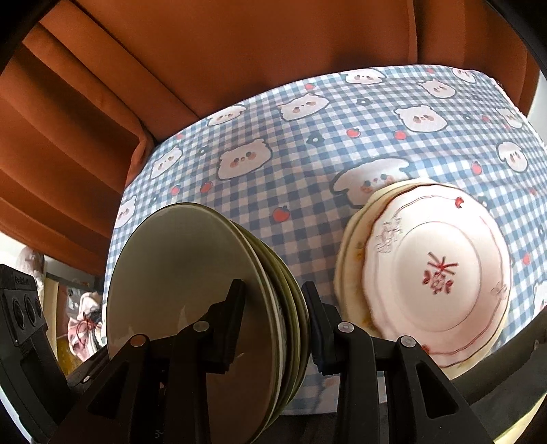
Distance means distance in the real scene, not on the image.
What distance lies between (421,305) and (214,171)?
362 millimetres

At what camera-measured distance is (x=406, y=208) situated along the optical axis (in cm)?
17.4

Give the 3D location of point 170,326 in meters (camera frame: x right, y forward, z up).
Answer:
(-0.072, 0.126, -0.065)

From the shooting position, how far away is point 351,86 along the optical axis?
0.342m

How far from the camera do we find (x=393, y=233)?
0.176m

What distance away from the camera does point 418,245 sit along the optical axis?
0.175 metres

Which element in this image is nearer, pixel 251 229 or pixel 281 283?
pixel 281 283

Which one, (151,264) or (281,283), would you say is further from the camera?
(151,264)

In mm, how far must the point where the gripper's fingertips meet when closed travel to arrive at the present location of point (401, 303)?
126

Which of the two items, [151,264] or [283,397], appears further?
[151,264]

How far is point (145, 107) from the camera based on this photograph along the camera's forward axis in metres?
0.358

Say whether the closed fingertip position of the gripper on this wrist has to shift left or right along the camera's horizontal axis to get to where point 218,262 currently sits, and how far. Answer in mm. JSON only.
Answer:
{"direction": "left", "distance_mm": 31}

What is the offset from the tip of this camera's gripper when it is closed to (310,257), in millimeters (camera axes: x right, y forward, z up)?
(44, 110, 9)

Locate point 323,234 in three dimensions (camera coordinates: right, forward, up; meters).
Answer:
(0.061, 0.246, 0.000)

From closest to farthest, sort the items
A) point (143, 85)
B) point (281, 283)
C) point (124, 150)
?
point (281, 283) < point (143, 85) < point (124, 150)

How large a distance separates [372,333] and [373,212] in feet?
0.377

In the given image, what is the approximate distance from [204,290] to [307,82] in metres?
0.472

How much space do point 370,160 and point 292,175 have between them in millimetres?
116

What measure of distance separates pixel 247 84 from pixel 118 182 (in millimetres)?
470

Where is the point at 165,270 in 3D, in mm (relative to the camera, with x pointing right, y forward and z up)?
(-68, 121, -23)

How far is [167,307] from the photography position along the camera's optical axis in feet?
0.410

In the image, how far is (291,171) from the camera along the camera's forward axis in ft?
0.970

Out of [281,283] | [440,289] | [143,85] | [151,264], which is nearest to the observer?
[281,283]

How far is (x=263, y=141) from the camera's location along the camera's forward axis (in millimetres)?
345

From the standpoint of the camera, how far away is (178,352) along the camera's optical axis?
6.0 cm

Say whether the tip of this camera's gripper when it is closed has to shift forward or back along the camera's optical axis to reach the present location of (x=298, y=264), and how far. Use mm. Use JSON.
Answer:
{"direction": "forward", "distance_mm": 112}

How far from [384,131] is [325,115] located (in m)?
0.110
